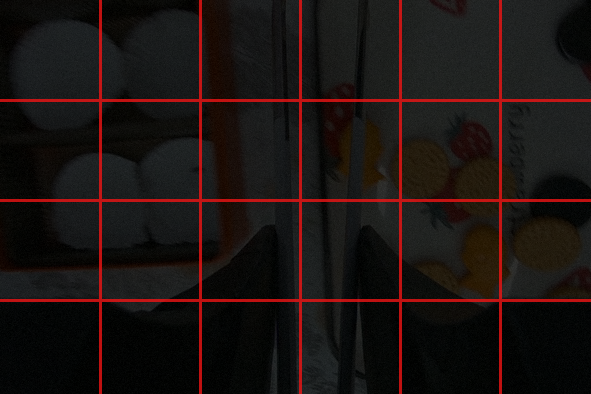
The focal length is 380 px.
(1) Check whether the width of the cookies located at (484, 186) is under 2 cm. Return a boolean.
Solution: false
